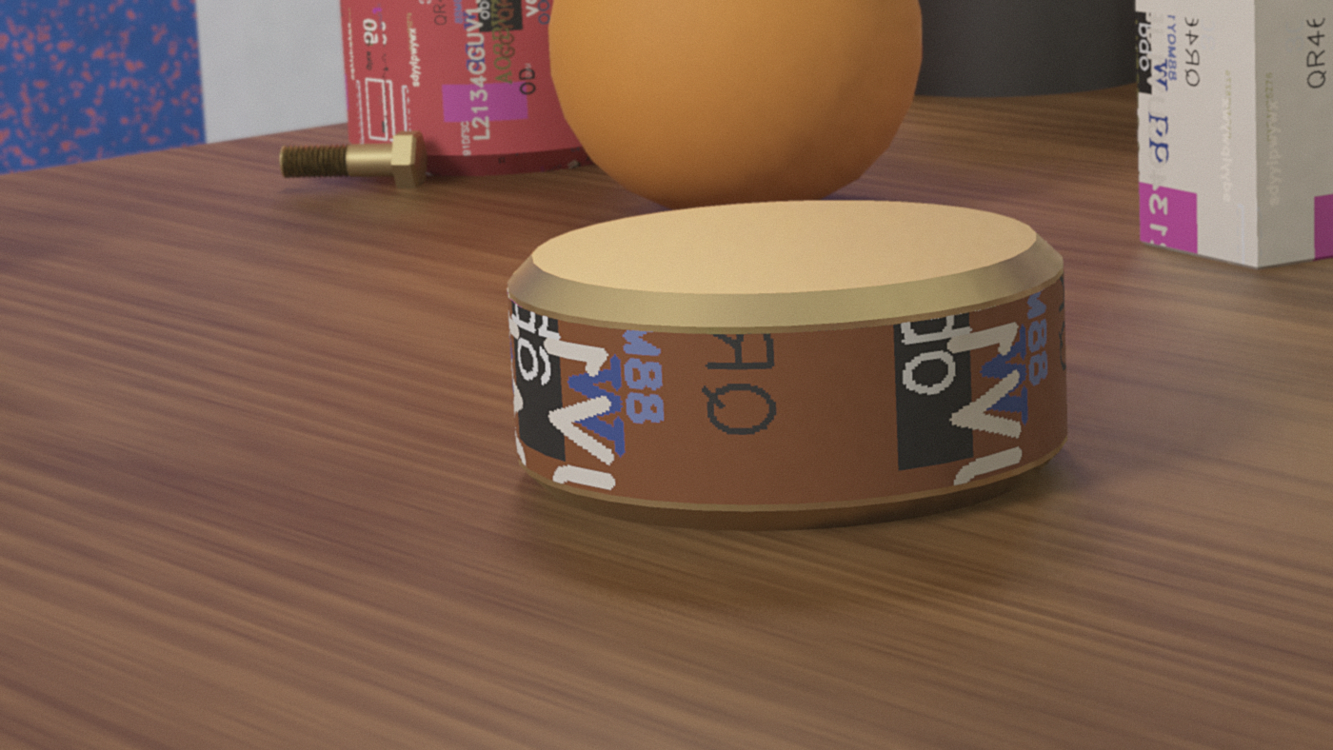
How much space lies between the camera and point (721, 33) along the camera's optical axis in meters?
0.733

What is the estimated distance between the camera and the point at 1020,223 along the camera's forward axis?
554 millimetres

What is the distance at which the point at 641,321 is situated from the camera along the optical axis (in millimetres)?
511

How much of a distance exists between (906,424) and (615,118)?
0.248 metres

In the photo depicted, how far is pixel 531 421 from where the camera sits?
1.755ft

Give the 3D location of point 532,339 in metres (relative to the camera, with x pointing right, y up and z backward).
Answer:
(-0.020, 0.005, -0.530)

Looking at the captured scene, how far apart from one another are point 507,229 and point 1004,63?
0.206m

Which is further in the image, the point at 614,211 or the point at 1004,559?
the point at 614,211

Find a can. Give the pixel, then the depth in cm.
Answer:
[788,364], 50.6 cm

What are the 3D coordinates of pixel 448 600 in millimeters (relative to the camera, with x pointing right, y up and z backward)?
(-30, -31, -489)

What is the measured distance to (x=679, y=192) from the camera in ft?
2.478

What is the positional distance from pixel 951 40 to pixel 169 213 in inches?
8.98

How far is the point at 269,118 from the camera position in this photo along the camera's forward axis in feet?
7.266

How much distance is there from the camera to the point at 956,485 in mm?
517

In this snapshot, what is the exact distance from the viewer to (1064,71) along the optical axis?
932 millimetres

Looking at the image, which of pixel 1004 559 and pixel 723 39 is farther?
pixel 723 39

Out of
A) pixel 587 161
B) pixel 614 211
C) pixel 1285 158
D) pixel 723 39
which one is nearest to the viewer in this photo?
pixel 1285 158

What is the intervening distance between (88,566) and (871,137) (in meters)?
0.283
